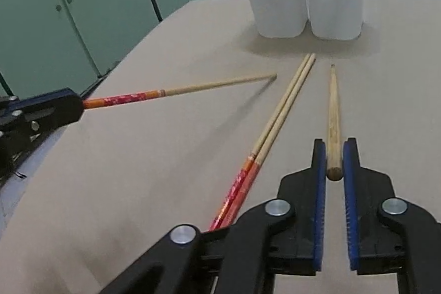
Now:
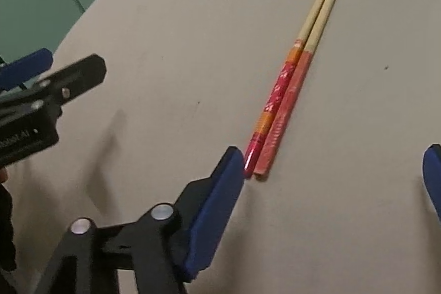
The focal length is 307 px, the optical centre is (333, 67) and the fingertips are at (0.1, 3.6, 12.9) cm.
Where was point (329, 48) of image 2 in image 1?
[274, 160]
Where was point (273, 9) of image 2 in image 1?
[239, 122]
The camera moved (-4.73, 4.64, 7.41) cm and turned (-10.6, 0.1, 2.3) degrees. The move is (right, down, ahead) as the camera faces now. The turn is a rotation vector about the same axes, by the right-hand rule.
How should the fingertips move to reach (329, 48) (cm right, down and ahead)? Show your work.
Same point in image 1: (274, 160)
Lens distortion: too large to triangulate
Estimated depth ~ 18.7 cm
Right of the camera = (x - centre x) * depth / focal length = (329 - 333) * 18.7 / 307 = -0.2 cm
Down from the camera = (y - centre y) * depth / focal length = (48 - 67) * 18.7 / 307 = -1.2 cm
Offset = (right, down, depth) - fingertips = (-0.2, -1.2, 18.7) - (0.1, 3.6, 12.9) = (-0.3, -4.8, 5.8) cm
Between the fingers? no
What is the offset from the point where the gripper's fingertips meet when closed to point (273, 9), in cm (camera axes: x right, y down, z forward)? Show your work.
Same point in image 1: (239, 122)
Lens distortion: too large to triangulate
Estimated depth ~ 22.0 cm
Right of the camera ~ -4.5 cm
Down from the camera ~ -4.3 cm
Offset = (right, down, depth) - fingertips = (-4.5, -4.3, 22.0) - (0.1, 3.6, 12.9) = (-4.6, -7.9, 9.1) cm
Between the fingers? no
